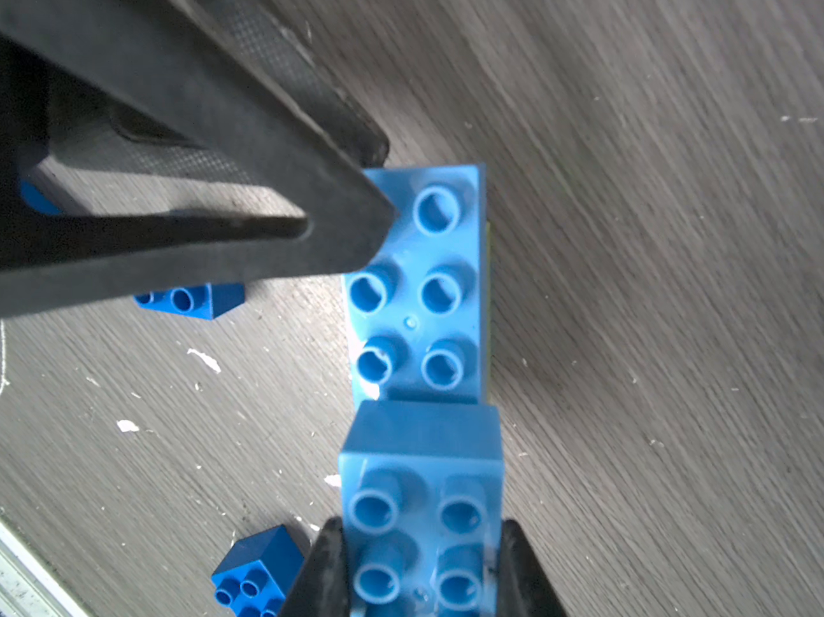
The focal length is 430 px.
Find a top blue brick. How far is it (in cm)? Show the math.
Location: (418, 298)
Opposite edges: (345, 287), (488, 283)
Apparent span = √((488 - 345)² + (287 - 283)²) = 143 px
True span ≈ 2.9 cm
Distance = focal length · true span / apparent span = 430 · 2.9 / 143 = 8.7 cm
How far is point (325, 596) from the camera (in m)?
0.072
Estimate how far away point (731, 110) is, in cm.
12.4
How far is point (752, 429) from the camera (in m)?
0.147
